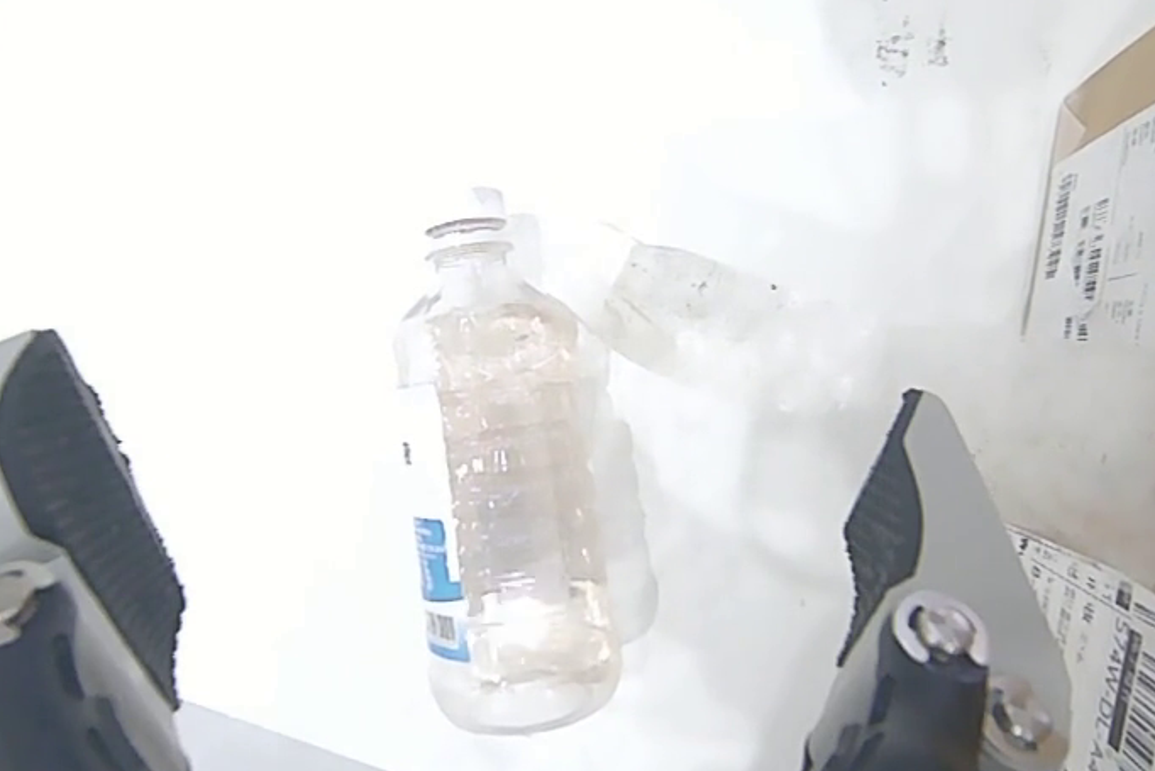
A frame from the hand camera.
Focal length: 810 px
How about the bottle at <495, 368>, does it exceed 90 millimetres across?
no

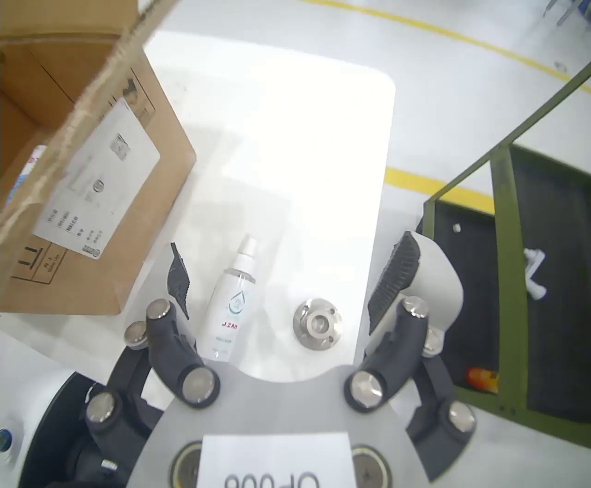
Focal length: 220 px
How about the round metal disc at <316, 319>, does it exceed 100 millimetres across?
no

